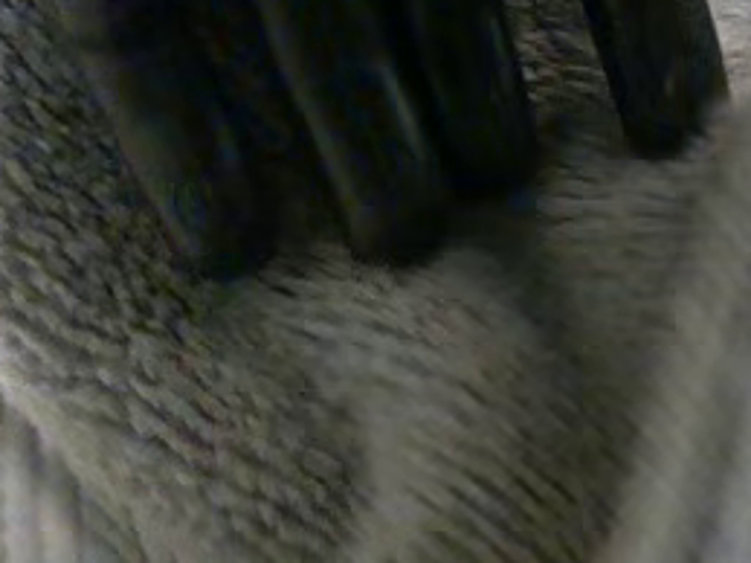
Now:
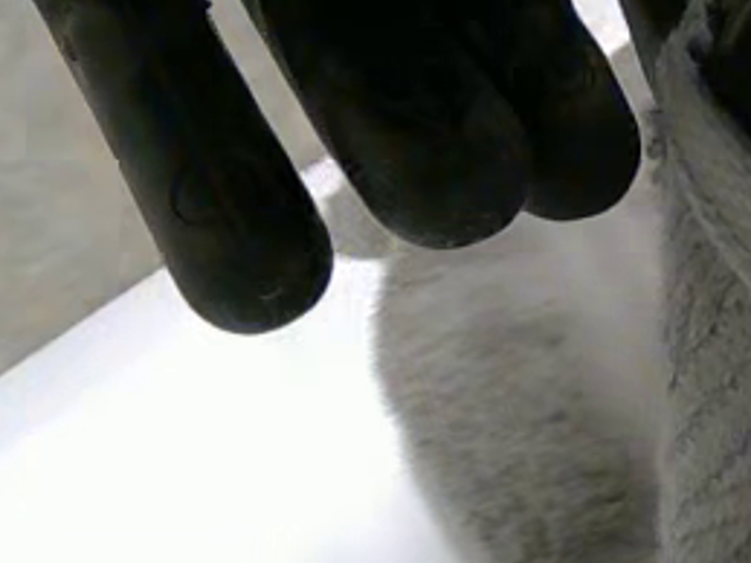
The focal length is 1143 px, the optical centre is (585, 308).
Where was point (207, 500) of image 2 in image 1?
out of view
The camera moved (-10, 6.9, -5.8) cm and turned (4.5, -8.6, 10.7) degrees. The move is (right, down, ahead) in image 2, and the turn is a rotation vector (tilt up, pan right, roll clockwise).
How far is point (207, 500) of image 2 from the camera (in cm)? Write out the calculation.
Match in image 1: out of view, so can't triangulate
Depth by eye ≈ 36.4 cm
